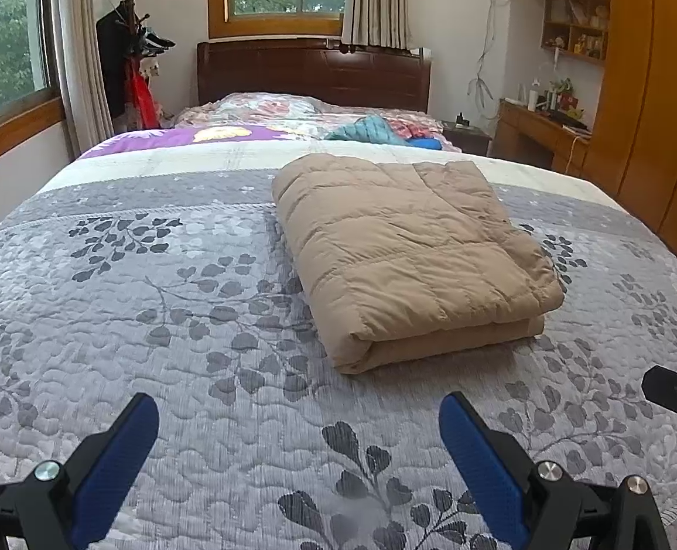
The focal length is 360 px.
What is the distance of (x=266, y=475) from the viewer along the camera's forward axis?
0.203 m

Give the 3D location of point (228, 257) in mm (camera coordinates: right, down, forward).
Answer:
(-120, -20, 381)

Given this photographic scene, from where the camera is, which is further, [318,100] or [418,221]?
[318,100]

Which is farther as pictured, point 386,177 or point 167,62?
point 167,62

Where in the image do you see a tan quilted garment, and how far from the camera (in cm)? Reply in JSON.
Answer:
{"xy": [414, 255], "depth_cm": 28.6}

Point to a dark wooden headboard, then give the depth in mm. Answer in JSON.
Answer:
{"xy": [314, 71], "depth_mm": 2409}

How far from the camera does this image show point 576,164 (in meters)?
1.848

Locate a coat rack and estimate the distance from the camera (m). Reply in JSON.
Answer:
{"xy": [130, 38], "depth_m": 1.578}

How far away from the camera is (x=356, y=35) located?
2242mm

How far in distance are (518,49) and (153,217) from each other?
10.679 feet

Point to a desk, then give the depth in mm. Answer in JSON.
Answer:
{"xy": [540, 129], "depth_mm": 2179}

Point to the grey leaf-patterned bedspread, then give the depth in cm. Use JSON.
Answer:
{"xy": [121, 337], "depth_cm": 26.9}

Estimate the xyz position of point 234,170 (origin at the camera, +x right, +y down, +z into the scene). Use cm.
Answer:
(-17.7, -18.5, 59.0)

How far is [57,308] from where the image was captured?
0.936 feet

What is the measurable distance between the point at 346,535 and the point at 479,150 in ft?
9.614

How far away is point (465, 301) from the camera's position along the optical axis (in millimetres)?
257

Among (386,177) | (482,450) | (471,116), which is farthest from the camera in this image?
(471,116)

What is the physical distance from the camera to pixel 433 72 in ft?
8.246

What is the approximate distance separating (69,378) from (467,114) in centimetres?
318.1

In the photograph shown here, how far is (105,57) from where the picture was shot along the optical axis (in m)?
1.484

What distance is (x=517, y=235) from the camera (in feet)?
1.025

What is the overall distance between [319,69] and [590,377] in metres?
2.716
